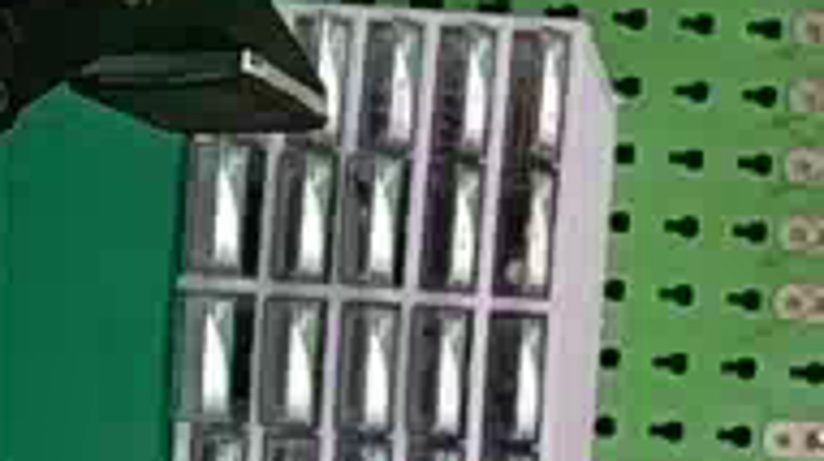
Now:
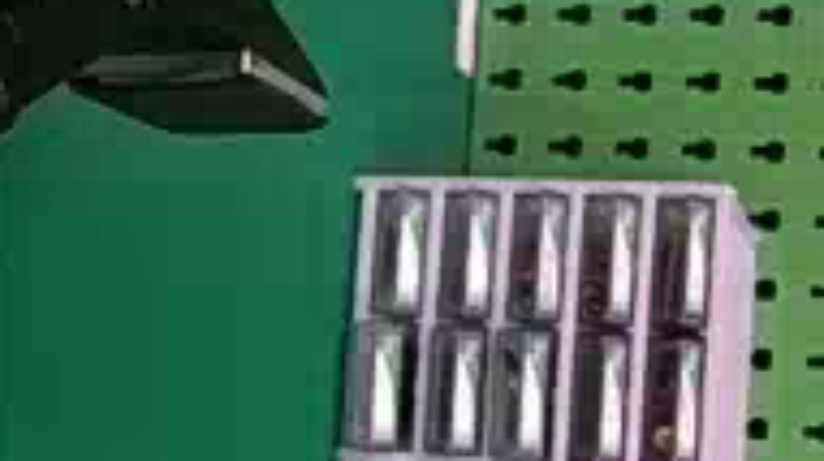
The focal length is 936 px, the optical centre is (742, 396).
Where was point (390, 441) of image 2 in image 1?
[234, 266]
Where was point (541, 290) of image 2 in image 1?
[393, 118]
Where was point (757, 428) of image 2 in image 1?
[614, 289]
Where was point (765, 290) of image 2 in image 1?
[625, 155]
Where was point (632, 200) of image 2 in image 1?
[486, 31]
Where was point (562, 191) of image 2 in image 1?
[416, 20]
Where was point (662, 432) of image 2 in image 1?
[514, 266]
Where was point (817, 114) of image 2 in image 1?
out of view
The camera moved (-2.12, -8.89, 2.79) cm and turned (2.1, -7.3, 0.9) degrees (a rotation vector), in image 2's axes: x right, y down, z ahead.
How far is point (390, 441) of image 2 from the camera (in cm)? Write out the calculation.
Match in image 1: (234, 266)
Lens distortion: small
Corrected for the turn = (234, 266) rotated by (-2.1, 7.3, -0.9) degrees = (379, 314)
Disparity in y = 314 - 441 = -127 px
Pixels from centre = 314 - 396 = -82 px
Depth = (focal length * move down - pixels from centre * move ahead) / disparity = (936 * (-8.89) - (-82) * 2.79) / (-127) = (-8321.04 - (-228.78)) / (-127) = -8092.26 / (-127) = 63.7 cm
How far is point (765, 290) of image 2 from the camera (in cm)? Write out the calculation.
Match in image 1: (625, 155)
Lens distortion: small
Corrected for the turn = (625, 155) rotated by (-2.1, 7.3, -0.9) degrees = (742, 194)
Disparity in y = 194 - 290 = -96 px
Pixels from centre = 194 - 396 = -202 px
Depth = (focal length * move down - pixels from centre * move ahead) / disparity = (936 * (-8.89) - (-202) * 2.79) / (-96) = (-8321.04 - (-563.58)) / (-96) = -7757.46 / (-96) = 80.8 cm
